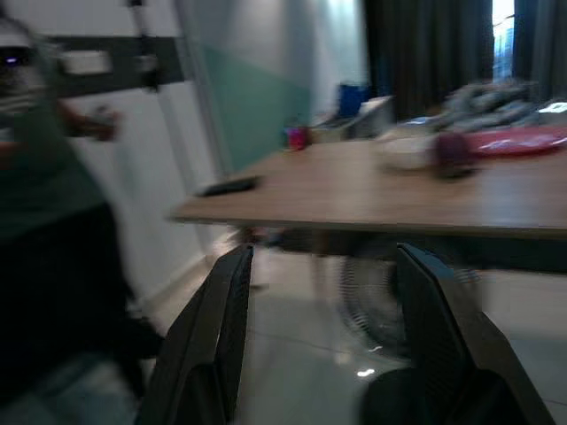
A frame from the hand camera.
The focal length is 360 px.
Seen from the camera, of pixel 406,297 and pixel 53,221 the further one is pixel 53,221.
In this photo, of pixel 68,266 and pixel 443,272, the more distant one is pixel 68,266.
In camera coordinates, pixel 428,277 has a depth of 3.4 in.
